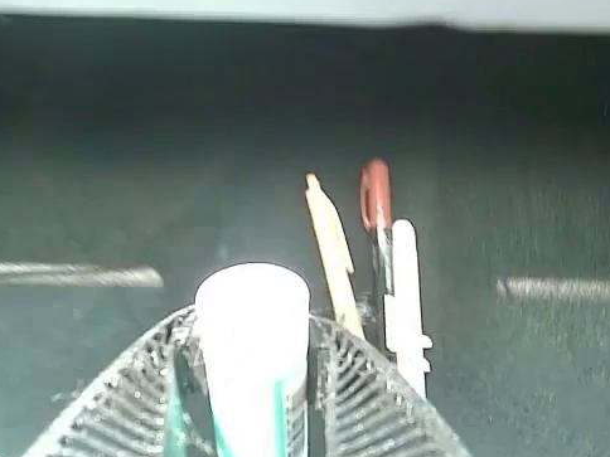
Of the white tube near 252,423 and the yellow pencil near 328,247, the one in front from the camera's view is the white tube.
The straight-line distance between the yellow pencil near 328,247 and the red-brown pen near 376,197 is 39 millimeters.
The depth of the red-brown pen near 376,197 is 317 millimeters.
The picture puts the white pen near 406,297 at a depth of 301 millimeters.
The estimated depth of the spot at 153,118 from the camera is 334 millimeters.
